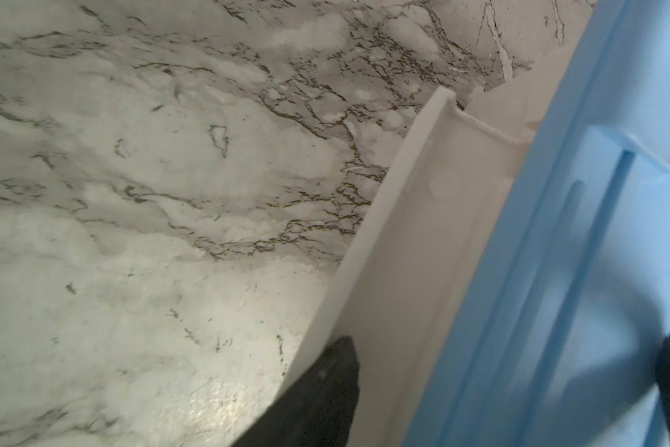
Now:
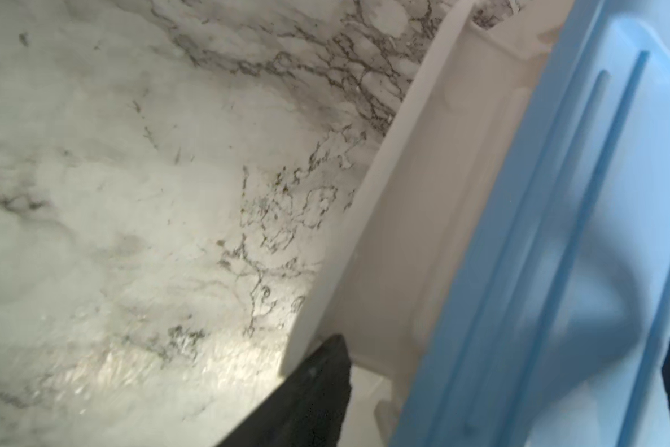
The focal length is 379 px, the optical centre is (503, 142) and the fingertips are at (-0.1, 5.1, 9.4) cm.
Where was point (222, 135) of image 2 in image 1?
[252, 313]
